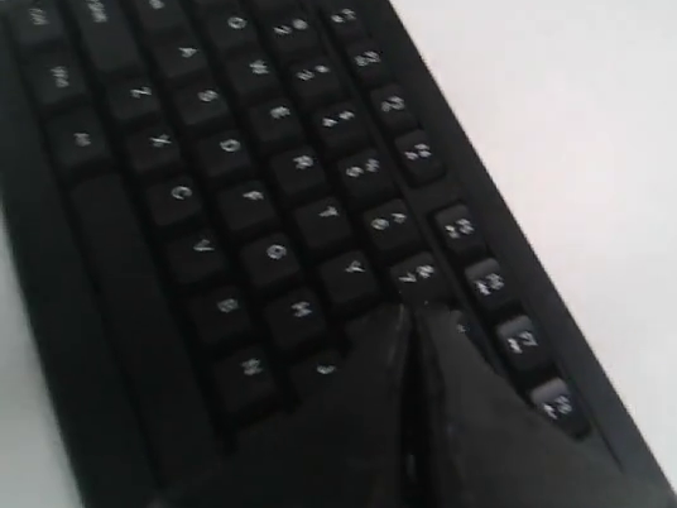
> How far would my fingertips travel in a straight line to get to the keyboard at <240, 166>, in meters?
approximately 0.107 m
